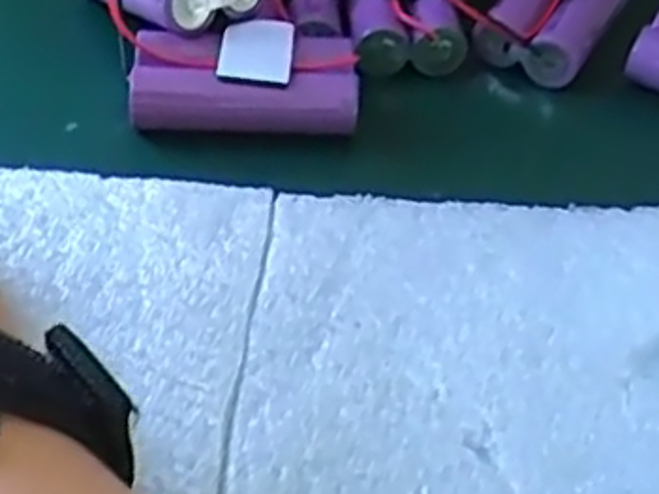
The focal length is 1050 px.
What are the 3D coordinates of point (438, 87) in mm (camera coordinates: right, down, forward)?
(35, -52, 344)

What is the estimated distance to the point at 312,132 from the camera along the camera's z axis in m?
0.31

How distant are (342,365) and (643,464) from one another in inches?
2.75

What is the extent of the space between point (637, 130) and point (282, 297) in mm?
149

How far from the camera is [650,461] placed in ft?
0.75

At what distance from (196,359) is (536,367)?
7.9cm

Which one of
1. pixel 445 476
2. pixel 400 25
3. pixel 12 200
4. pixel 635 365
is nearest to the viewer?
pixel 445 476

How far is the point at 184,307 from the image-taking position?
24.7cm

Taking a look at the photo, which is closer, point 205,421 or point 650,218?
point 205,421

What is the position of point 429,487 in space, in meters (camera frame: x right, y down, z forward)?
(0.021, 0.051, 0.220)

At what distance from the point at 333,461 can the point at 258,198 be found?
0.08 metres

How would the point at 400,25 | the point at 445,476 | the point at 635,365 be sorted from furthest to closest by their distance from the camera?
the point at 400,25
the point at 635,365
the point at 445,476

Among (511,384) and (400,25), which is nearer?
(511,384)

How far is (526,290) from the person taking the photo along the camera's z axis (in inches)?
10.39

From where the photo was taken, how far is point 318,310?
0.25 m

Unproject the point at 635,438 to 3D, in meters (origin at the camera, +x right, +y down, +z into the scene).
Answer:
(0.068, 0.042, 0.232)

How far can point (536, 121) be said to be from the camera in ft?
1.14

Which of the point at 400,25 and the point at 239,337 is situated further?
the point at 400,25

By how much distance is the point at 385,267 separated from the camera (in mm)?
263

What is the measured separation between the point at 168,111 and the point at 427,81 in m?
0.09

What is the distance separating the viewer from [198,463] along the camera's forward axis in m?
0.22

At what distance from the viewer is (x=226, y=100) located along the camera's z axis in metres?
0.30
